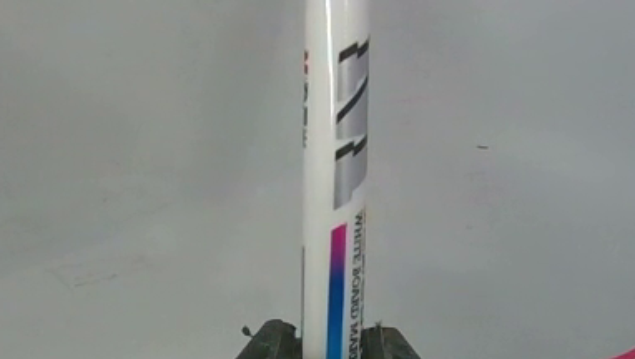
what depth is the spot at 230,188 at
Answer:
about 6.7 in
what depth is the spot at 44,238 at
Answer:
about 7.0 in
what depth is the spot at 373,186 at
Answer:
about 6.9 in
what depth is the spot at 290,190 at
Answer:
about 6.8 in
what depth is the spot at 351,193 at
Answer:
about 4.3 in
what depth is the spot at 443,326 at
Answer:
about 8.9 in
